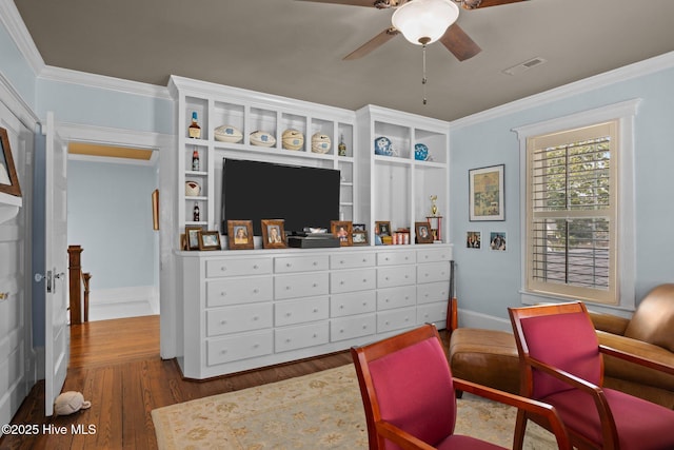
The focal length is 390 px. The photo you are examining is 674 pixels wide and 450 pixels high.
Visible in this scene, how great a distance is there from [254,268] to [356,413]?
1.49 m

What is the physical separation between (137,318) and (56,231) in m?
2.94

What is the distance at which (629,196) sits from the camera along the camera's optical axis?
3.29 metres

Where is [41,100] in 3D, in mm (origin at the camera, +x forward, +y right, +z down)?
(3227, -2461, -1035)

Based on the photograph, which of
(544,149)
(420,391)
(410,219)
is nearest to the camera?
(420,391)

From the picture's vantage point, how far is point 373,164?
436cm

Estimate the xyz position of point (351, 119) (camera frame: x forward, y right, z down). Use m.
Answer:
(4.51, 0.17, -1.23)

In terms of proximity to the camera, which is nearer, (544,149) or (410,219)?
(544,149)

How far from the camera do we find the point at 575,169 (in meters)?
3.68

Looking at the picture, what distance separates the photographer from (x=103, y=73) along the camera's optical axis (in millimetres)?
3318

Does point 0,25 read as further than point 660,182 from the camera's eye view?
No

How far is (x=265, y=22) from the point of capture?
252 centimetres

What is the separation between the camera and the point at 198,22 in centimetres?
251

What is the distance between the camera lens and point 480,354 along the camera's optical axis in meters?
2.73

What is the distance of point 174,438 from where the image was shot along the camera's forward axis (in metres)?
2.32

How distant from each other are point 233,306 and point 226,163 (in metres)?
1.35

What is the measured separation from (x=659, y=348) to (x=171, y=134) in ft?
13.8

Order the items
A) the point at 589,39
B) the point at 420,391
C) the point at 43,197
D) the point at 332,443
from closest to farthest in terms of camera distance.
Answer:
the point at 420,391
the point at 332,443
the point at 589,39
the point at 43,197

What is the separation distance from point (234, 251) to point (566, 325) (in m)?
2.49

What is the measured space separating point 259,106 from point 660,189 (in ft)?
11.7

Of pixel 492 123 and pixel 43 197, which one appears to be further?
pixel 492 123

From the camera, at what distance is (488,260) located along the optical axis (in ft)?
14.9

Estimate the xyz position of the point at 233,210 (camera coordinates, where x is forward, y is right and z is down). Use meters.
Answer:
(3.75, -1.00, -0.14)
